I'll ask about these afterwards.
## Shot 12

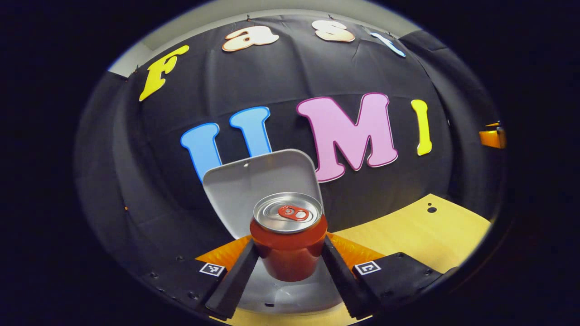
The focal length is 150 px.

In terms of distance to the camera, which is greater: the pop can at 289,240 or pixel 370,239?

In terms of distance to the camera, between the pop can at 289,240 and pixel 370,239 the larger belongs to pixel 370,239.

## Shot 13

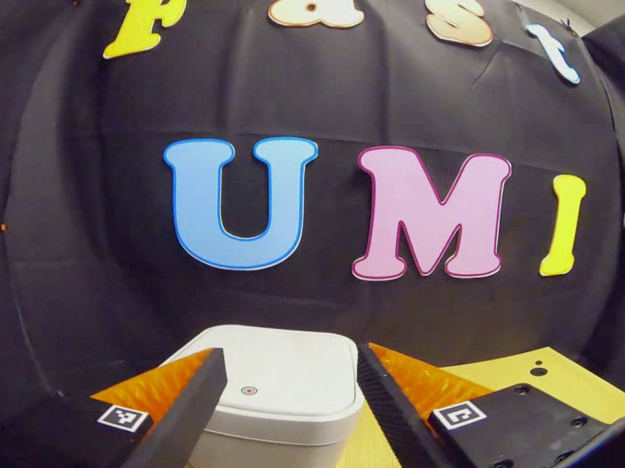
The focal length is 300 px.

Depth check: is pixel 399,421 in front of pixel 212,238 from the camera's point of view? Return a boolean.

true

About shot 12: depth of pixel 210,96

The depth of pixel 210,96 is 38.2cm.

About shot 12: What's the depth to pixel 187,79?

The image puts pixel 187,79 at a depth of 35.0cm.

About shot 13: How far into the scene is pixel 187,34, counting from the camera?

Along the camera's viewing axis, pixel 187,34 is 50.0cm out.

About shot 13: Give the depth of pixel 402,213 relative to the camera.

From the lens, pixel 402,213 is about 58.2cm away.

